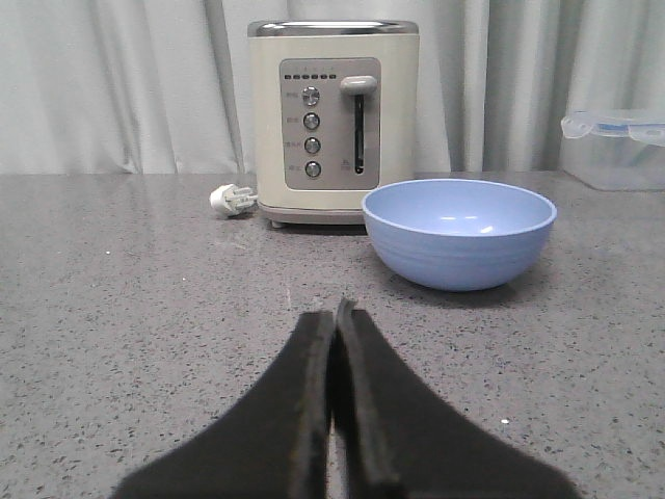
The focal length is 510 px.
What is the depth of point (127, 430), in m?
0.232
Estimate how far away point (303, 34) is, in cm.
40.3
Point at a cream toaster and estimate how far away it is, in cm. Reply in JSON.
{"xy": [335, 119], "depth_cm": 41.9}
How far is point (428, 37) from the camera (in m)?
0.643
